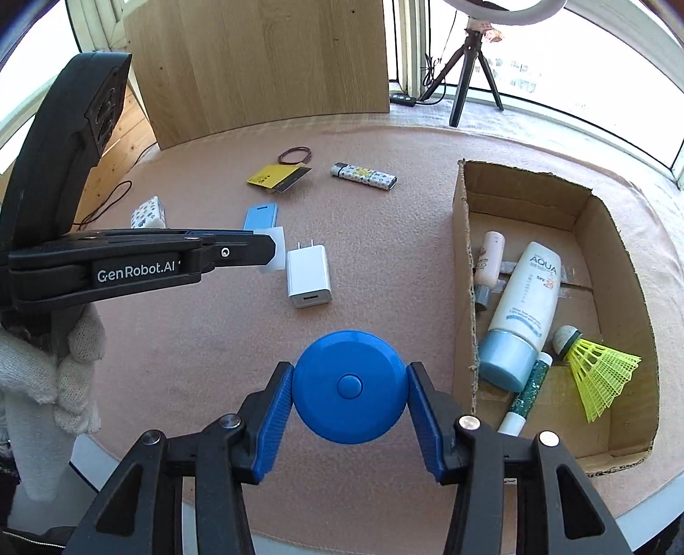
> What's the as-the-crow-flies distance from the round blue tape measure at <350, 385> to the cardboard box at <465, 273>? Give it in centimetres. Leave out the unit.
11.8
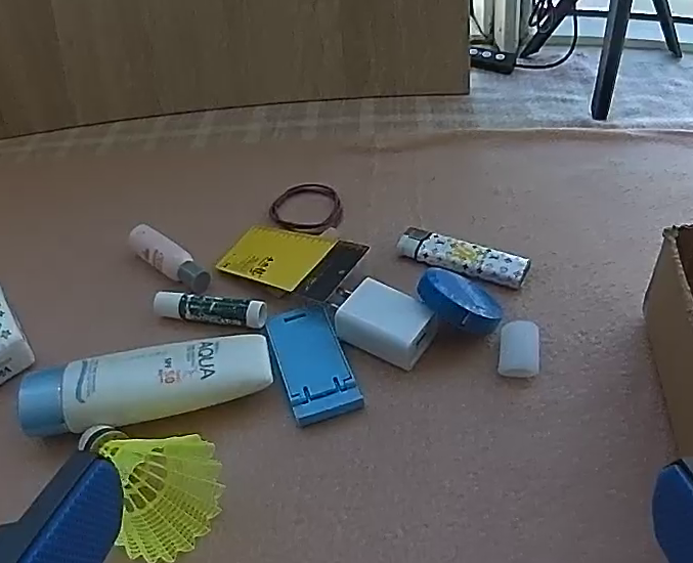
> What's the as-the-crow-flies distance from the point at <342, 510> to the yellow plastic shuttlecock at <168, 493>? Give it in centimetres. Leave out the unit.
8.2
